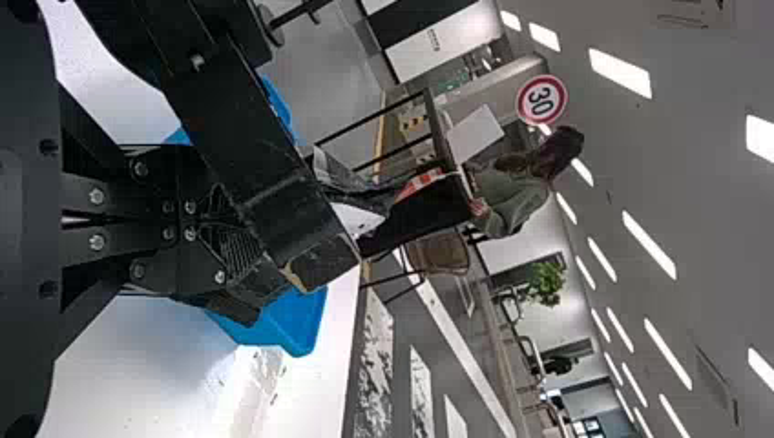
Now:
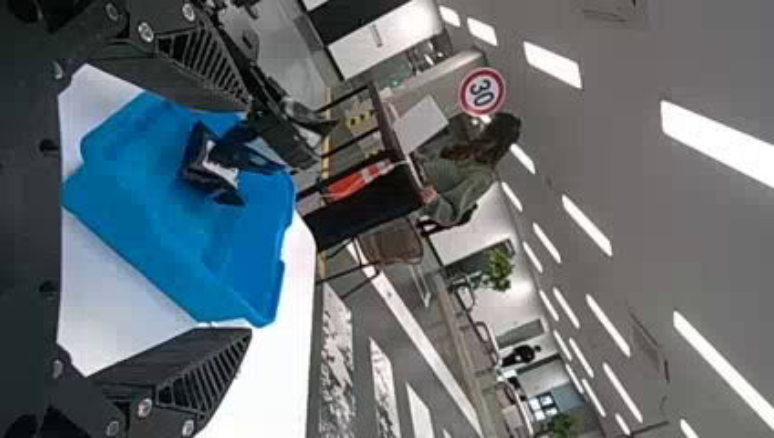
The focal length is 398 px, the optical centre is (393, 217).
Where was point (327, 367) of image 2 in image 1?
[366, 372]
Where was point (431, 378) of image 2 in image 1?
[470, 391]
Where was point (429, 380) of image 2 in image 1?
[468, 393]
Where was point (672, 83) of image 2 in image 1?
[762, 94]
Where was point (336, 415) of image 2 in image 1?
[372, 421]
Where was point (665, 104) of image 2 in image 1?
[752, 119]
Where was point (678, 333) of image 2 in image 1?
[753, 372]
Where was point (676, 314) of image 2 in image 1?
[751, 352]
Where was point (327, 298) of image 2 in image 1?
[370, 302]
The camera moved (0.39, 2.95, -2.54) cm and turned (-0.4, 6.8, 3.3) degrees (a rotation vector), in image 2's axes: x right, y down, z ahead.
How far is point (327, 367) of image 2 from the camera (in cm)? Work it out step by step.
Same point in image 1: (366, 372)
Lens distortion: small
Without the rotation = (366, 372) rotated by (0.4, -6.8, -3.3) degrees = (327, 374)
Disparity in y = 374 - 367 = 7 px, too small to triangulate
Depth by eye: about 231.1 cm
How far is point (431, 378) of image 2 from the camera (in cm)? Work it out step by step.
Same point in image 1: (470, 391)
Lens distortion: small
Without the rotation = (470, 391) rotated by (0.4, -6.8, -3.3) degrees = (431, 381)
Disparity in y = 381 - 378 = 3 px, too small to triangulate
Depth by eye: about 448.6 cm
